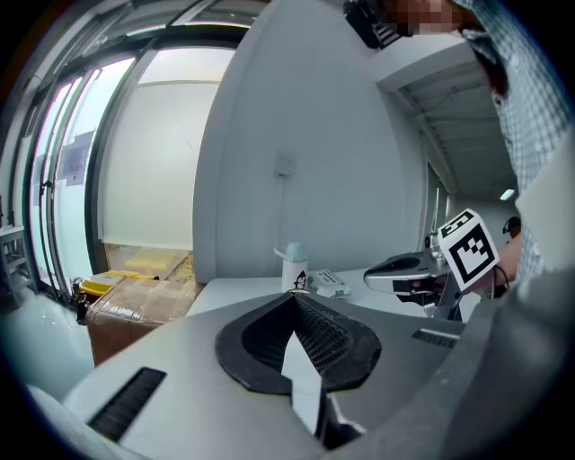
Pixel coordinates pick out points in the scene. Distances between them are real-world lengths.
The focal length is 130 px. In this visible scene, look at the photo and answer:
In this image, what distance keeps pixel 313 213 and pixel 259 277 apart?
16.10 inches

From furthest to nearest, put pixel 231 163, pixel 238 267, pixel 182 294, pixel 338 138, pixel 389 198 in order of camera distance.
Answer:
pixel 389 198, pixel 338 138, pixel 238 267, pixel 231 163, pixel 182 294

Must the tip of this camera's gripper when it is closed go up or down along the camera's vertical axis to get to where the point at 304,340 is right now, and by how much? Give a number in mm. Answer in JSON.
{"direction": "down", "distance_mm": 32}

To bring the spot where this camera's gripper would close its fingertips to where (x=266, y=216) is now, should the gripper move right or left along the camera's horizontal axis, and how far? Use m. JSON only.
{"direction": "left", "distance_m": 0.114}

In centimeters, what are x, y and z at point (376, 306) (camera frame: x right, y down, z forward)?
(29.4, 26.6, 37.8)

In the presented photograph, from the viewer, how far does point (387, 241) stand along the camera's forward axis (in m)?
1.003

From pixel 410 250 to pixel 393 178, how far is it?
3.010 feet

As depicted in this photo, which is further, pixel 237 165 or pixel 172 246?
pixel 172 246

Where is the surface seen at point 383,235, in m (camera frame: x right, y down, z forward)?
(0.740, 0.056, 0.958)

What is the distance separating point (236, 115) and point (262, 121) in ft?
0.395

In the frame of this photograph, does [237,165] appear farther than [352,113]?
No

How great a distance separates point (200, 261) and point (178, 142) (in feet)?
2.443

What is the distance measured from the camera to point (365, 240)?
0.867 meters

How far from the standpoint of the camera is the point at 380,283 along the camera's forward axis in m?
0.172

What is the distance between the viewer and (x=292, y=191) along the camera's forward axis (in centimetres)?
62.2

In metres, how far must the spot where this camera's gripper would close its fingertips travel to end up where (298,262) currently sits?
0.304

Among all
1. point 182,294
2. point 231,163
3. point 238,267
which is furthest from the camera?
point 238,267

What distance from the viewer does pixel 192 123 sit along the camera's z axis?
609 millimetres

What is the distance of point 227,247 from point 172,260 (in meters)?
0.540

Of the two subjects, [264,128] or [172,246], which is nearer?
[264,128]

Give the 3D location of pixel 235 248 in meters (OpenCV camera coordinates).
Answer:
(-0.235, 0.085, 0.558)

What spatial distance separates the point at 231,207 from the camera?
0.530m

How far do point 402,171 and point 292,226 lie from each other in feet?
4.026

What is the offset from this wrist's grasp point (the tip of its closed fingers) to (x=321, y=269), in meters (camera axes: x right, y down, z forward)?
(0.168, 0.176, 0.634)

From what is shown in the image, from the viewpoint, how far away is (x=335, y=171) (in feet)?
2.282

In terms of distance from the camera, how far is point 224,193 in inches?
20.12

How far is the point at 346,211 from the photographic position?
2.496 feet
